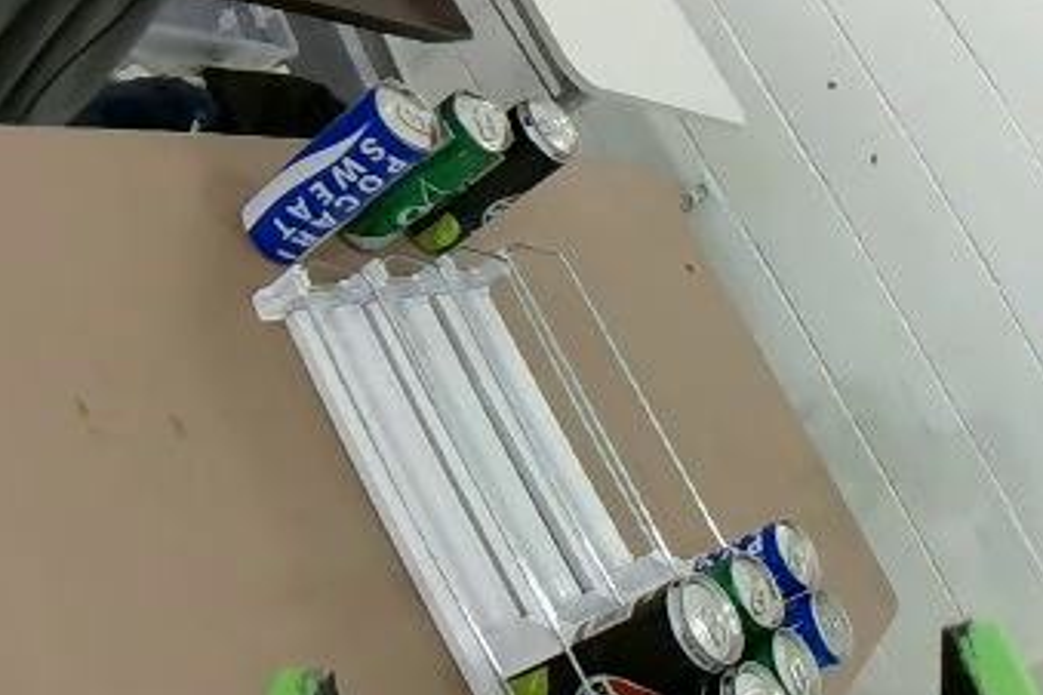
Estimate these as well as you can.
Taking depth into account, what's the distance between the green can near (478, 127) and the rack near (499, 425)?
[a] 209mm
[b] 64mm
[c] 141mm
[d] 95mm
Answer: [a] 209mm
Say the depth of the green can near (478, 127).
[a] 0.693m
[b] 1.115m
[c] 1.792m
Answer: [a] 0.693m
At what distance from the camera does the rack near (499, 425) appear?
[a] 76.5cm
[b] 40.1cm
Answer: [a] 76.5cm
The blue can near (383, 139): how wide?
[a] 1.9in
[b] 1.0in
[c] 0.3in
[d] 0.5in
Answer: [a] 1.9in
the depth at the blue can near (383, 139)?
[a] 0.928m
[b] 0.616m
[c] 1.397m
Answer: [b] 0.616m
